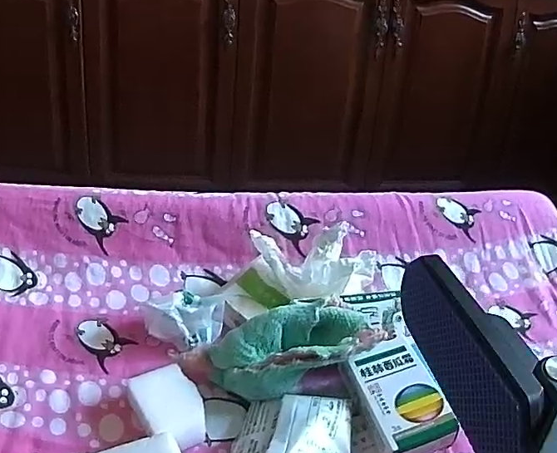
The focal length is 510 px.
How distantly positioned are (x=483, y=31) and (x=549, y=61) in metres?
0.281

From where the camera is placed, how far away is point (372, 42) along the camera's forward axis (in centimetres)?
128.1

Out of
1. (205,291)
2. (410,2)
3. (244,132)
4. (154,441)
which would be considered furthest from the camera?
(244,132)

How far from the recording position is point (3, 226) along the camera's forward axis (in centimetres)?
47.2

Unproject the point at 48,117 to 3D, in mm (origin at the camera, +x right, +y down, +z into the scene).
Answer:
(-630, -288, 1286)

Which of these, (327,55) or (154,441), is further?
(327,55)

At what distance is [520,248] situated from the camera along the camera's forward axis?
54.2 centimetres

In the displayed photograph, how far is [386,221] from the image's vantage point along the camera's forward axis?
1.772 ft

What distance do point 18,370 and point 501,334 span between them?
382 millimetres

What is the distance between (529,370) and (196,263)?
43.5 centimetres

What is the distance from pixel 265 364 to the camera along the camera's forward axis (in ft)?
1.145

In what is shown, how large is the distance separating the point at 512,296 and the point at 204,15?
1008 mm

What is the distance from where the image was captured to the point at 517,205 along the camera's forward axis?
573 mm

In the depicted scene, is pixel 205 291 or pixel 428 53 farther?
pixel 428 53

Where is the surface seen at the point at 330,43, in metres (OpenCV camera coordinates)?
(0.144, -0.466, 1.269)

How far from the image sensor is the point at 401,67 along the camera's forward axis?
4.367ft

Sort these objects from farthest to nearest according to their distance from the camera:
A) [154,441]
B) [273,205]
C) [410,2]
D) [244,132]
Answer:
1. [244,132]
2. [410,2]
3. [273,205]
4. [154,441]

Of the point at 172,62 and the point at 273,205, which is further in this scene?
the point at 172,62

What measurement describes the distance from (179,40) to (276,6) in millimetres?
264

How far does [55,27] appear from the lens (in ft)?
3.760

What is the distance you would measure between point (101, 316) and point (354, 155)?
1.135 m

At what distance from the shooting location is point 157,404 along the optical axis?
0.333 metres

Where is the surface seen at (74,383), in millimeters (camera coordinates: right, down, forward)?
(-153, 130, 369)
